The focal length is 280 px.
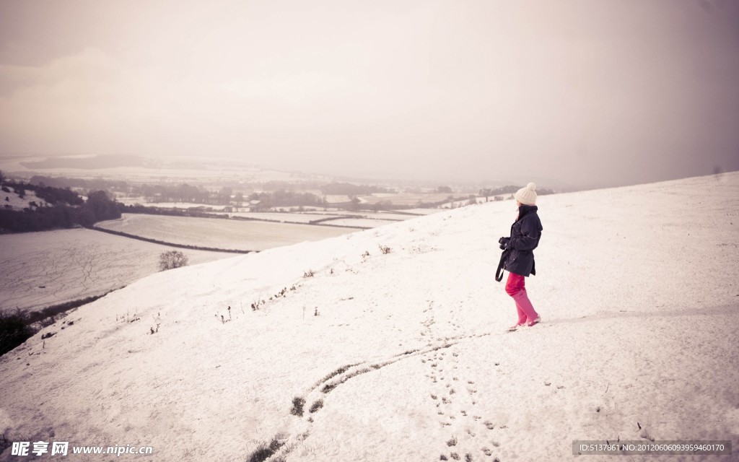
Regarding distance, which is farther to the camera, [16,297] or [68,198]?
[68,198]

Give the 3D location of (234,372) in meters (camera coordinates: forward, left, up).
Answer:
(5.95, 2.83, -2.96)

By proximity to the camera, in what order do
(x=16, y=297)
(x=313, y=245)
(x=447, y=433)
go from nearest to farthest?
(x=447, y=433), (x=313, y=245), (x=16, y=297)

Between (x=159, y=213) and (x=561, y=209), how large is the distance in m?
73.6

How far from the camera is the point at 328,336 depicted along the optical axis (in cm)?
700

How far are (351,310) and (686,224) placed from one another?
48.0 ft

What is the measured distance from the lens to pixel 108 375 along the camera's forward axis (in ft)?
21.5

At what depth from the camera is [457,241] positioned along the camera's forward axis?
1348 cm

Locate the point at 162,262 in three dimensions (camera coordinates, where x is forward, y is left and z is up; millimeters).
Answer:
(34719, 25458, -3852)

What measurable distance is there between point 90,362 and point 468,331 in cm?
969

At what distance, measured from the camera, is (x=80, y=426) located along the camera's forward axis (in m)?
4.95

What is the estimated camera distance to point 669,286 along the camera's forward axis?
279 inches

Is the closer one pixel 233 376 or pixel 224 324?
pixel 233 376

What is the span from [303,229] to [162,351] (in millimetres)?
46005

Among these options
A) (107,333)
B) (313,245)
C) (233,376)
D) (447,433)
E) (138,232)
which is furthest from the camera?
(138,232)

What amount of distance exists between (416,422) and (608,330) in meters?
4.05

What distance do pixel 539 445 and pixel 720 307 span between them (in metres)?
5.74

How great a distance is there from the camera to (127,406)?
5.35m

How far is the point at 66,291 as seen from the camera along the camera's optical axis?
27.1 m

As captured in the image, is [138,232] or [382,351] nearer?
[382,351]

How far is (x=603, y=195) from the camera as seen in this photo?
20.2 m

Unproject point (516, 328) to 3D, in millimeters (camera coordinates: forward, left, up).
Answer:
(5988, -3108, -2070)

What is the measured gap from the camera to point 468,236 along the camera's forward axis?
14078 mm
